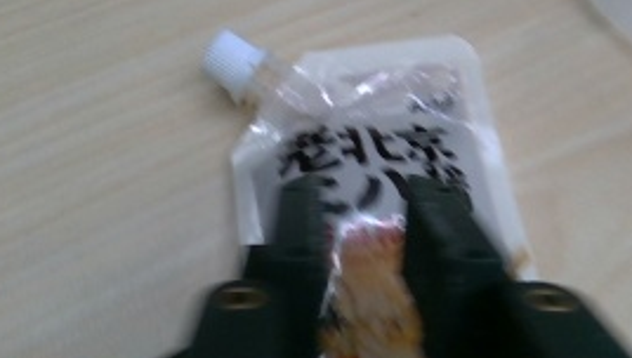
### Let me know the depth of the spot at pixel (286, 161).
Around 17.6 cm.

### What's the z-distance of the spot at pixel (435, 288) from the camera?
Somewhere near 8.4 cm.

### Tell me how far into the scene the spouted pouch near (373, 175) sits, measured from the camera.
Close to 16.8 cm.

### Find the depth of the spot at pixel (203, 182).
Roughly 17.8 cm from the viewpoint.

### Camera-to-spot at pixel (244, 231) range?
Looks like 17.0 cm.

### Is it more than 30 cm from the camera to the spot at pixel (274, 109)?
no

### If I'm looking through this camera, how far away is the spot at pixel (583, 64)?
The depth is 20.0 cm.

